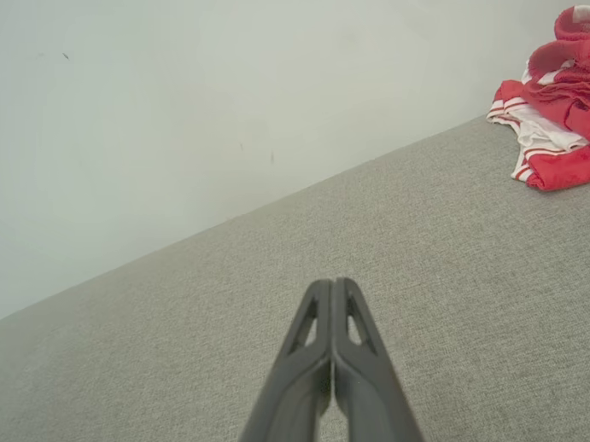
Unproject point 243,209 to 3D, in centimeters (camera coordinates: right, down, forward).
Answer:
(-8.4, -1.8, 72.3)

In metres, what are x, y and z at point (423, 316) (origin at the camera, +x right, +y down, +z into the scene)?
(0.075, 0.055, 0.232)

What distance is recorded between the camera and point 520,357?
18.5cm

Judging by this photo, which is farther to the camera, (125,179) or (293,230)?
(125,179)

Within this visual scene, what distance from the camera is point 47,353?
41.5cm

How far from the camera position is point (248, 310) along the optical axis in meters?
0.316

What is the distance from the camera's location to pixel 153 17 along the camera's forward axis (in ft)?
2.012

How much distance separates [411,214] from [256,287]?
0.136 meters

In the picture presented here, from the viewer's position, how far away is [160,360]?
1.030 ft

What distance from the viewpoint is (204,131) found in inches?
26.50

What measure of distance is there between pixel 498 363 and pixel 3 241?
855mm

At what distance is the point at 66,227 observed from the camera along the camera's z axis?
76.6cm

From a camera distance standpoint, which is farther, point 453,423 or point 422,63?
point 422,63

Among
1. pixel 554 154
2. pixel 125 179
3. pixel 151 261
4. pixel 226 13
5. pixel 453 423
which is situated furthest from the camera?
pixel 125 179

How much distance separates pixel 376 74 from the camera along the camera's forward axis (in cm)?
61.5

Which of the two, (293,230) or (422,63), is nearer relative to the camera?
(293,230)

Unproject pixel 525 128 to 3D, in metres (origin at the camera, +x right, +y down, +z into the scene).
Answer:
(0.187, -0.077, 0.332)

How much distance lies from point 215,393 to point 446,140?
0.330m

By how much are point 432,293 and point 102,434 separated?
0.237m

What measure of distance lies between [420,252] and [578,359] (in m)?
0.125

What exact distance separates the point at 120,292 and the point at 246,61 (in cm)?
35.8

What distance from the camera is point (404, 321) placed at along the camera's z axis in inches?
9.29

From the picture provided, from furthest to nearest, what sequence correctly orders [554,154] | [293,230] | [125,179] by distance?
[125,179]
[293,230]
[554,154]
